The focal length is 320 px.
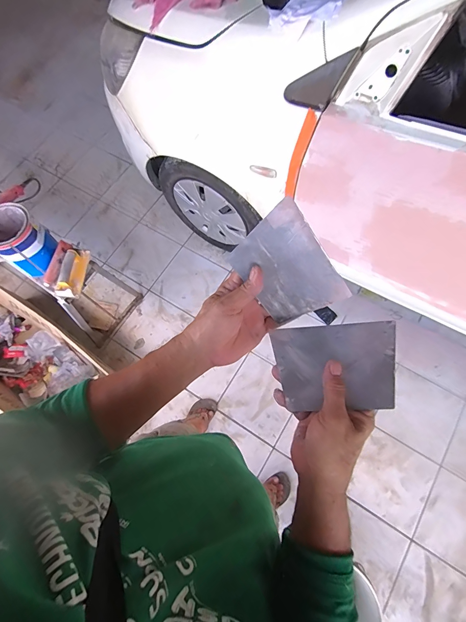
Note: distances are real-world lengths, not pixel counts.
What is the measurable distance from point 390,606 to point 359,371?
51.43 inches

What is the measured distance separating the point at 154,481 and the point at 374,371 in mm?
263

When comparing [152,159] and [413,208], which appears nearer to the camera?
[413,208]

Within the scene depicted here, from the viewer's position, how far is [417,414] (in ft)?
4.373

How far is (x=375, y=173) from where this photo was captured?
2.648ft

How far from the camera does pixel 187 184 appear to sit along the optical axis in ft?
4.446

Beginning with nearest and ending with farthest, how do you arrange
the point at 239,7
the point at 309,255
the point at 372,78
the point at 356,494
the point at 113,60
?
the point at 309,255, the point at 372,78, the point at 239,7, the point at 113,60, the point at 356,494

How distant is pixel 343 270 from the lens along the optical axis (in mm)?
1222

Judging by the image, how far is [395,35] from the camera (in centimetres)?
62.6

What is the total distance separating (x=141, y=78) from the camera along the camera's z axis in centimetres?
104.9

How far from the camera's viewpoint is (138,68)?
3.363 feet

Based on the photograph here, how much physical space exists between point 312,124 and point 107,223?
1.373m

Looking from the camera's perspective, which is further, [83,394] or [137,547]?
[83,394]

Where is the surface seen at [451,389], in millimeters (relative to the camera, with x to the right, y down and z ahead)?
(968, 347, 1419)

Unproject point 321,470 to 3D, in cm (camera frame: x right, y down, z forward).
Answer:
(8.9, 16.1, 32.3)

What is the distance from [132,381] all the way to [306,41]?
0.798 m

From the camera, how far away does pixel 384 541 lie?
118.1cm

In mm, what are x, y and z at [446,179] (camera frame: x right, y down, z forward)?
(490, -302, 738)

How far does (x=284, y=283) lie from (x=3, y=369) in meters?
1.518

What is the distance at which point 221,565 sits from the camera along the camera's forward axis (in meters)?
0.277

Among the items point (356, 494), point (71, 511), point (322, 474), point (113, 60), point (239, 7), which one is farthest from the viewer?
point (356, 494)

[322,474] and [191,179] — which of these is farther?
[191,179]

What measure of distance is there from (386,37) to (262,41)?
0.936ft
